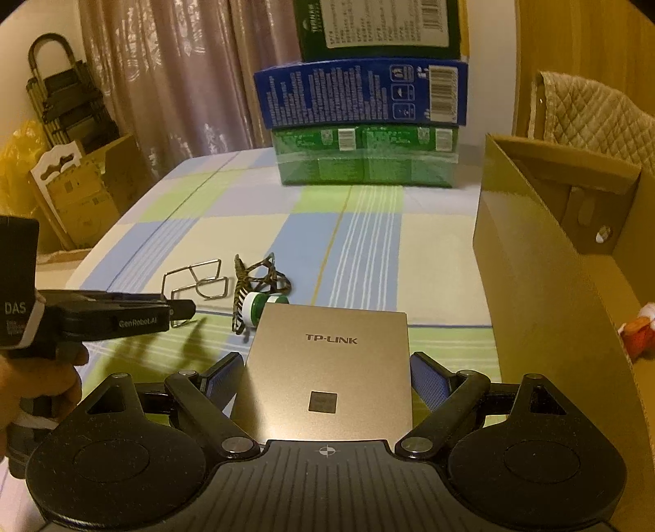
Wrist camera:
Q: Relative to the camera, is pixel [254, 66] farther off than pixel [76, 266]?
A: Yep.
Q: So how far away from us is pixel [308, 237] in this picture? (in cm) Round it.
A: 36 cm.
Q: Quick one: depth of pixel [351, 314]? (in cm) Round it.
A: 16 cm.
